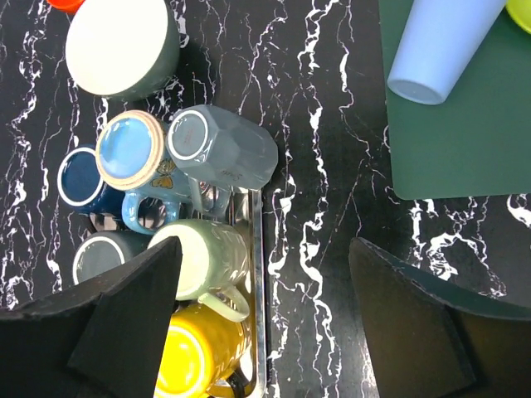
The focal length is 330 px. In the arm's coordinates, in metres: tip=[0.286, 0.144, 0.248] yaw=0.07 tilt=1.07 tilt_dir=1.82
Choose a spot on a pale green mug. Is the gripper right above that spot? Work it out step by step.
Pale green mug: at (214, 264)
Spot straight below the gripper: (333, 251)
Error right in the image ≈ -0.104 m
Error up in the image ≈ -0.012 m
Image right, in the arm's axes = (cos(yaw), sin(yaw)) = (cos(0.07), sin(0.07)) = (0.998, 0.070)
Image up, in the arm's axes = (-sin(yaw), cos(yaw)) = (-0.070, 0.998)
Move = error right × image right + error up × image up = -0.104 × (0.998, 0.070) + (-0.012) × (-0.070, 0.998) = (-0.103, -0.019) m
Target = tip + move = (0.286, 0.144) + (-0.103, -0.019) = (0.183, 0.125) m
Distance to move = √((-0.103)² + (-0.019)²) = 0.105 m
Lined up (within 0.02 m)? 0.105 ≥ 0.02, so no
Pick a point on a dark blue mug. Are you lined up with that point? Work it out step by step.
Dark blue mug: at (84, 190)
Spot straight below the gripper: (333, 251)
Error right in the image ≈ -0.268 m
Error up in the image ≈ 0.072 m
Image right, in the arm's axes = (cos(yaw), sin(yaw)) = (cos(0.07), sin(0.07)) = (0.998, 0.070)
Image up, in the arm's axes = (-sin(yaw), cos(yaw)) = (-0.070, 0.998)
Move = error right × image right + error up × image up = -0.268 × (0.998, 0.070) + 0.072 × (-0.070, 0.998) = (-0.273, 0.053) m
Target = tip + move = (0.286, 0.144) + (-0.273, 0.053) = (0.013, 0.197) m
Distance to move = √((-0.273)² + 0.053²) = 0.278 m
Lined up (within 0.02 m)? 0.278 ≥ 0.02, so no
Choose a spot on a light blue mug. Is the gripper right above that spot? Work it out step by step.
Light blue mug: at (135, 163)
Spot straight below the gripper: (333, 251)
Error right in the image ≈ -0.172 m
Error up in the image ≈ 0.086 m
Image right, in the arm's axes = (cos(yaw), sin(yaw)) = (cos(0.07), sin(0.07)) = (0.998, 0.070)
Image up, in the arm's axes = (-sin(yaw), cos(yaw)) = (-0.070, 0.998)
Move = error right × image right + error up × image up = -0.172 × (0.998, 0.070) + 0.086 × (-0.070, 0.998) = (-0.178, 0.074) m
Target = tip + move = (0.286, 0.144) + (-0.178, 0.074) = (0.108, 0.218) m
Distance to move = √((-0.178)² + 0.074²) = 0.193 m
Lined up (within 0.02 m)? 0.193 ≥ 0.02, so no
